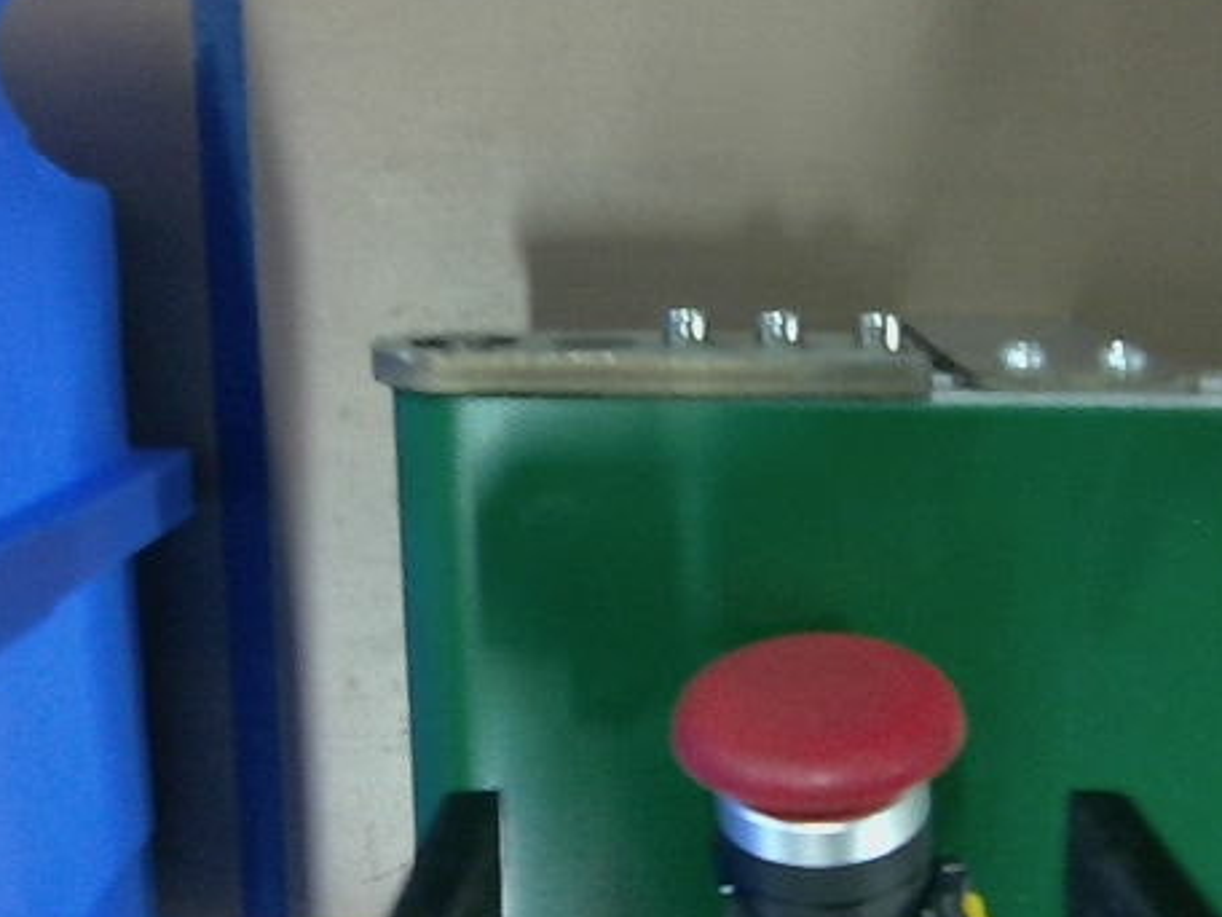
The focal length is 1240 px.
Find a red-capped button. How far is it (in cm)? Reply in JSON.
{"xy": [807, 725], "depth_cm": 17.3}
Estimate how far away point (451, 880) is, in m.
0.129
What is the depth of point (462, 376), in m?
0.178
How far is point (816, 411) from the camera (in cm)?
18.0
